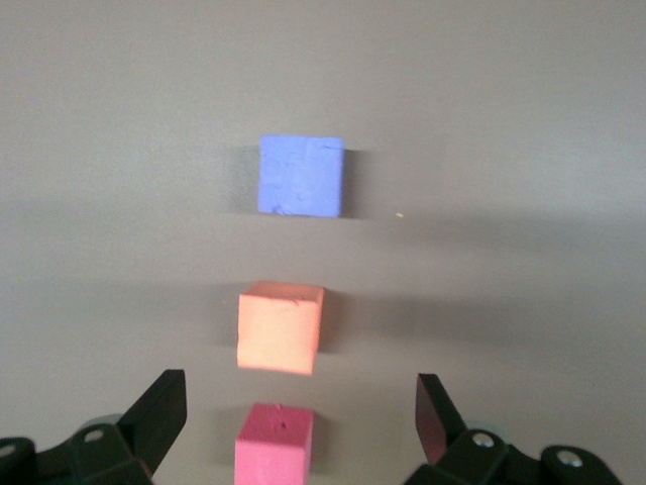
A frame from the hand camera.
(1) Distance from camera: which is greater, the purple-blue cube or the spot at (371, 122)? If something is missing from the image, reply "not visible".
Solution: The spot at (371, 122).
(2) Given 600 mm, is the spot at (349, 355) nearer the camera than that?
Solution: Yes.
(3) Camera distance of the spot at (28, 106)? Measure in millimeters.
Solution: ~360 mm.
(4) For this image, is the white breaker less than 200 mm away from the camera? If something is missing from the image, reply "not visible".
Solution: not visible
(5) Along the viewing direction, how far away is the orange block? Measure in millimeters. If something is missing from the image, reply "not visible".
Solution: ~312 mm.
